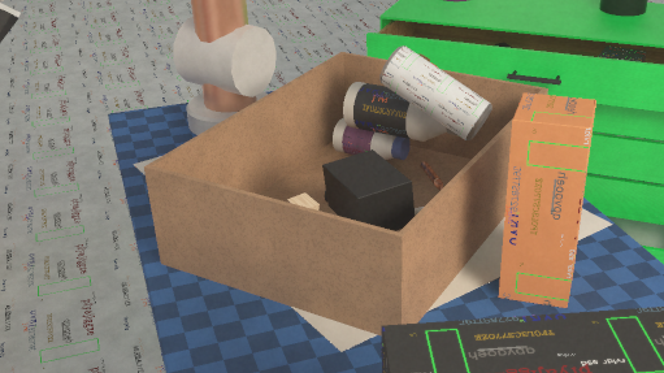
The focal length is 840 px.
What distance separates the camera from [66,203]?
2378mm

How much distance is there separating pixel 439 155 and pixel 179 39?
1.305 ft

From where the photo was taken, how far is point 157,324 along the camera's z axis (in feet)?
2.772

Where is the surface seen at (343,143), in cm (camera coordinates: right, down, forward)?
(1.6, -5.8, 114.0)

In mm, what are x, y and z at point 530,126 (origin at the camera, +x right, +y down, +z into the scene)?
(181, -55, 759)

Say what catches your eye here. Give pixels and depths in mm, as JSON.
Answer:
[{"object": "can", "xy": [435, 92], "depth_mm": 990}, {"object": "box", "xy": [545, 198], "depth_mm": 787}, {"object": "bottle", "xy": [367, 141], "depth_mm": 1120}]

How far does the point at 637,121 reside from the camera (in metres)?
1.849

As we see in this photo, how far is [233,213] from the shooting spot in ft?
2.774

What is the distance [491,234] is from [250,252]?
29.2 centimetres

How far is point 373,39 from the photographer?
191.2cm

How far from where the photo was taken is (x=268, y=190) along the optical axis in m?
1.079

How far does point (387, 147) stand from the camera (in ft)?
3.650

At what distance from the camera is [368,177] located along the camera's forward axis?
0.856 meters

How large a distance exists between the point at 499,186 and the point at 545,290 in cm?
16.5
